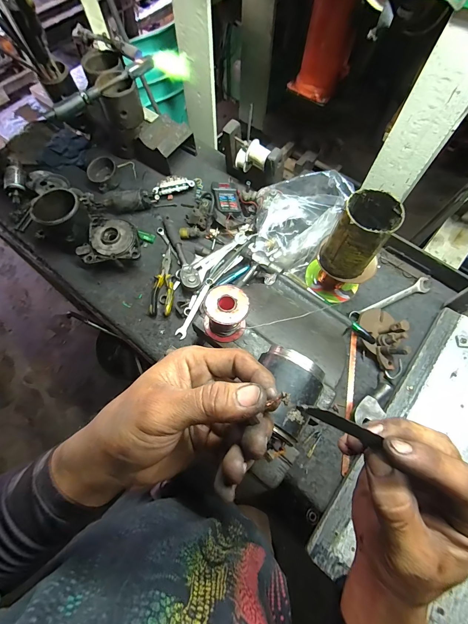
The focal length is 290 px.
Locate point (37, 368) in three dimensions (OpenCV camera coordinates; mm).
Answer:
(-1029, 296, 1539)

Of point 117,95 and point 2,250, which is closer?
point 117,95

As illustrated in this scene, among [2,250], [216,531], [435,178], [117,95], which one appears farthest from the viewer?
[435,178]

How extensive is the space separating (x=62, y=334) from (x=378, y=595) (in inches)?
68.28

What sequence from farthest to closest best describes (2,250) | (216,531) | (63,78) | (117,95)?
(2,250), (63,78), (117,95), (216,531)

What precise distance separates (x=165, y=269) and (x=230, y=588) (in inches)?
23.58

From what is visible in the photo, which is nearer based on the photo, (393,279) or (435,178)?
(393,279)

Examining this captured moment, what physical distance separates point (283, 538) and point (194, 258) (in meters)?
0.991

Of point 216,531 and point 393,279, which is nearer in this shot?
point 216,531

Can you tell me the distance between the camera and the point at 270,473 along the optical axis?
0.318 m

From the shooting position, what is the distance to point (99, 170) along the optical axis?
2.807 ft

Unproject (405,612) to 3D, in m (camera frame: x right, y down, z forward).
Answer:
(0.119, 0.209, 0.204)

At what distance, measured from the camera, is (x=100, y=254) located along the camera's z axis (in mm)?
689

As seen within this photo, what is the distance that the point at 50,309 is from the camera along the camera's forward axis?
160.3 centimetres

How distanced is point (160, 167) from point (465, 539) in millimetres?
1015

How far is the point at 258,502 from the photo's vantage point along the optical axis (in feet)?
3.536

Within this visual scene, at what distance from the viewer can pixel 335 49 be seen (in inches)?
30.37

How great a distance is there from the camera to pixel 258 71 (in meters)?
1.098

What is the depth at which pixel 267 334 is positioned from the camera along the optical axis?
1.289ft

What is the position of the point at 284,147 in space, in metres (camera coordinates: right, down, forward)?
(0.179, -0.586, 1.043)

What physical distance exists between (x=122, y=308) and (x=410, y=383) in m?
0.658

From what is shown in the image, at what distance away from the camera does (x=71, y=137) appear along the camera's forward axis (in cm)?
87.3

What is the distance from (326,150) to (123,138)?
0.911m
